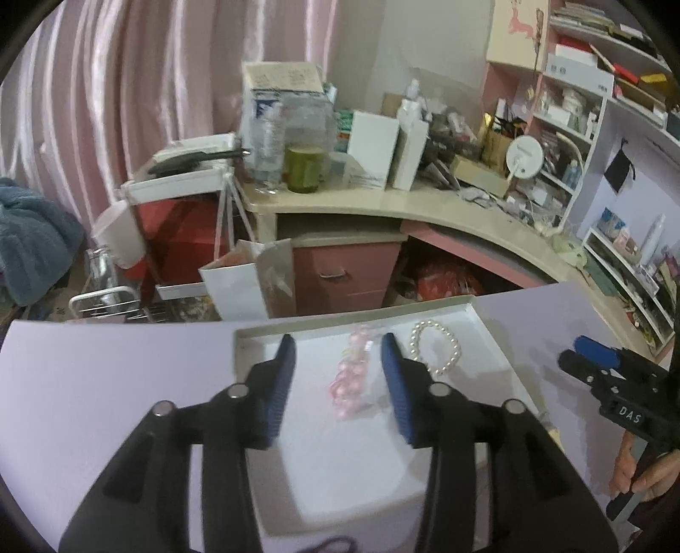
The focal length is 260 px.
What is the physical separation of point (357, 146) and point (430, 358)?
498 mm

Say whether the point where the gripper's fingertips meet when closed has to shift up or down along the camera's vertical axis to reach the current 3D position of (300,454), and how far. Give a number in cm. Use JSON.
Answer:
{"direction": "down", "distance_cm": 10.9}

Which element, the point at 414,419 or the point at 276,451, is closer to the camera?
the point at 414,419

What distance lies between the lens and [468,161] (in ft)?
2.436

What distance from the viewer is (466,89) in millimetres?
749

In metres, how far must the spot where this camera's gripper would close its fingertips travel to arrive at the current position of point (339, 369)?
0.124

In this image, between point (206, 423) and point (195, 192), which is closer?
point (206, 423)

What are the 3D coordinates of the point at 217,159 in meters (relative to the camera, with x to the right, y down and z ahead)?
(-0.235, -0.229, 0.427)

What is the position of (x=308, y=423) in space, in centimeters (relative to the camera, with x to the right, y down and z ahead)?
(-2.6, 12.5, 19.9)

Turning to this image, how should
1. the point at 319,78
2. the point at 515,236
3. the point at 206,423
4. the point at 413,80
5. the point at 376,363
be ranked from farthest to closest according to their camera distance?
the point at 413,80
the point at 515,236
the point at 319,78
the point at 376,363
the point at 206,423

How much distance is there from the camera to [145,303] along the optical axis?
1.685 feet

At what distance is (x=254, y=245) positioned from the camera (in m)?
0.514

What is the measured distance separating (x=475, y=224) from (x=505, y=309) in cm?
32.5

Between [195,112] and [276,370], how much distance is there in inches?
31.00

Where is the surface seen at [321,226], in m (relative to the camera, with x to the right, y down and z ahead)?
(-0.041, -0.126, 0.620)

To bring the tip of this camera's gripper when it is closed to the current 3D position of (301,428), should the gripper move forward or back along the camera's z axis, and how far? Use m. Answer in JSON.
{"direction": "forward", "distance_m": 0.065}

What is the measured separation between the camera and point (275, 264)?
1.777 ft

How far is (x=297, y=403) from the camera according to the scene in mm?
212

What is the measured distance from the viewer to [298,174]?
515mm

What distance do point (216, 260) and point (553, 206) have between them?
107.7 cm

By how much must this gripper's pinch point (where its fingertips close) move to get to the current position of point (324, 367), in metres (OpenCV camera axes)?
(-0.014, 0.052, 0.112)

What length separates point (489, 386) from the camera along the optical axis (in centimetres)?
24.3

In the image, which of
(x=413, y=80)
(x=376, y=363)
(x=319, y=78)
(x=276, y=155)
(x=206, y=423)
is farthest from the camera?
(x=413, y=80)

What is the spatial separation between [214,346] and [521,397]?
0.350 meters

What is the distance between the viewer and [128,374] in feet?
0.624

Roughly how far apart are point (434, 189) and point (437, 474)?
0.790m

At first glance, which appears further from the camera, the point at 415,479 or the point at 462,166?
the point at 462,166
